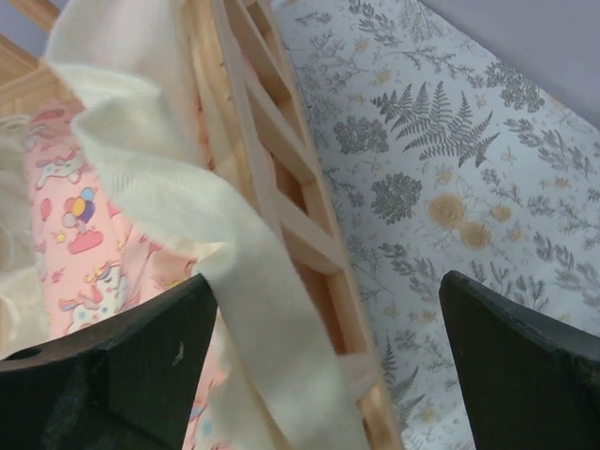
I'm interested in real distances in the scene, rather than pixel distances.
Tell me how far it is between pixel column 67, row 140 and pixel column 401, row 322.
about 36.7 cm
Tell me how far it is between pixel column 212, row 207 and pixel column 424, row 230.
about 35.2 cm
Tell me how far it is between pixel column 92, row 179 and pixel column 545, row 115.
about 46.0 cm
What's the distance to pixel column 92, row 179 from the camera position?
about 32.8 cm
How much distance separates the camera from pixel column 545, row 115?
about 43.6 cm
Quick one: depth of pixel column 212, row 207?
about 13.4 cm
